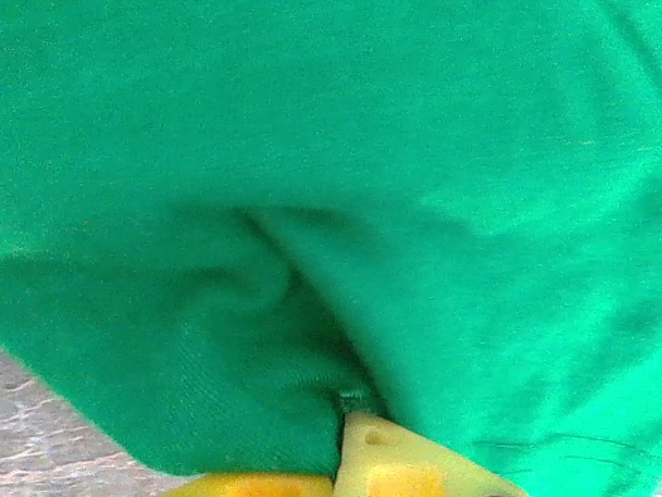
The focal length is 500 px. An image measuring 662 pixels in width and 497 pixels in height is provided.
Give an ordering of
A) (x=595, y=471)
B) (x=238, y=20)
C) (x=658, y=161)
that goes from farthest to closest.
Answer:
(x=595, y=471) → (x=658, y=161) → (x=238, y=20)

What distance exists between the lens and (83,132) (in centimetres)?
7.1

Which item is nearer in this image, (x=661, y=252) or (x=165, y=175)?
(x=165, y=175)

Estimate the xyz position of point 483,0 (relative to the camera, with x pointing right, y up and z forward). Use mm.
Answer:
(23, 38, 76)

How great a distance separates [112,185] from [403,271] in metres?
0.051

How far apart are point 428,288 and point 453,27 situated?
45 millimetres

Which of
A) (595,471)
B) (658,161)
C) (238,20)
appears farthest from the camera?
(595,471)

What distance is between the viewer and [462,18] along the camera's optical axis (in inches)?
3.02

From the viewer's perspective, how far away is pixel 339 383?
0.306 feet

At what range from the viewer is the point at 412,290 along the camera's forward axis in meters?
0.092

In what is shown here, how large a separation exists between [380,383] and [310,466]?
0.090ft

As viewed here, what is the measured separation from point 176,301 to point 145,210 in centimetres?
1.7

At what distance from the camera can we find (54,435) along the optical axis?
94 mm

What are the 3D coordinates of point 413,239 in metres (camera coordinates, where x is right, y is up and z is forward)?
(0.015, 0.002, 0.089)

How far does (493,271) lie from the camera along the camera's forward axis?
3.82 inches

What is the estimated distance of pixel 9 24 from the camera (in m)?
0.065

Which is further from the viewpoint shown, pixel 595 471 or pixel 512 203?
pixel 595 471

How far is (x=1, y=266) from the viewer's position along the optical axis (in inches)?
3.01

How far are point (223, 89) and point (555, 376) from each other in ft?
0.304

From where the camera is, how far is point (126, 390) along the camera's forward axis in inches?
3.42

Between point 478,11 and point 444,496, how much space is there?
0.071 meters

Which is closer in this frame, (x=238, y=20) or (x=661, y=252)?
(x=238, y=20)

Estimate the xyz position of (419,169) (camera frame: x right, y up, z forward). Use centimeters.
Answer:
(1.5, 1.3, 8.3)
